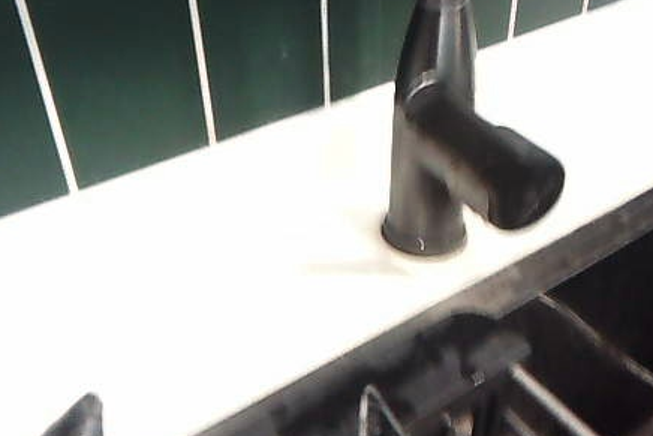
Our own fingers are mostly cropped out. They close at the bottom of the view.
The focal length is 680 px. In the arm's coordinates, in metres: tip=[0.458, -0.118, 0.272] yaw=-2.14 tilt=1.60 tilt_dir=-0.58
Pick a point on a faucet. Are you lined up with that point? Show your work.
Faucet: at (441, 84)
Going straight down, the gripper lands: below the image
Offset right in the image ≈ 0.071 m
Offset up in the image ≈ 0.234 m
Image right, in the arm's axes = (cos(yaw), sin(yaw)) = (cos(-2.14), sin(-2.14)) = (-0.539, -0.842)
Image up, in the arm's axes = (-sin(yaw), cos(yaw)) = (0.842, -0.539)
Move = offset right * image right + offset up * image up = 0.071 * (-0.539, -0.842) + 0.234 * (0.842, -0.539) = (0.159, -0.186) m
New position = tip + move = (0.458, -0.118) + (0.159, -0.186) = (0.617, -0.304) m
Length of the move = sqrt(0.159^2 + (-0.186)^2) = 0.245 m
Lined up (within 0.02 m)? 0.245 >= 0.02, so no
